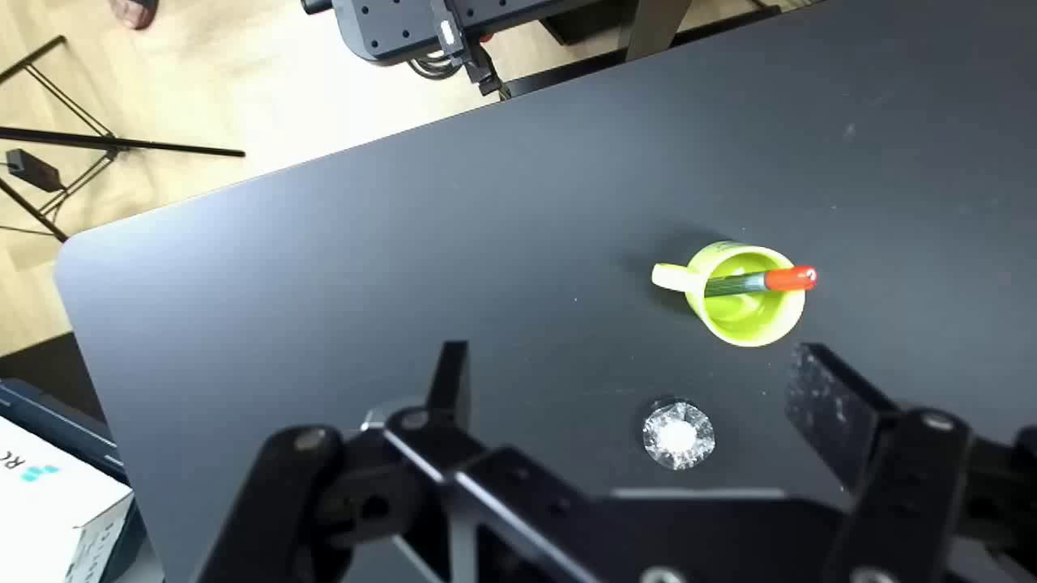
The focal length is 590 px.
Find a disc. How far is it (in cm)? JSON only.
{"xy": [680, 436], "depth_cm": 61.2}
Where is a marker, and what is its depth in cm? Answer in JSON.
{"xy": [761, 282], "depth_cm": 51.0}
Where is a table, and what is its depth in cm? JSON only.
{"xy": [364, 275], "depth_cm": 64.5}
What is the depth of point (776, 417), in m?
0.616
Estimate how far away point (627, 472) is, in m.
0.643
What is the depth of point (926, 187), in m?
0.567
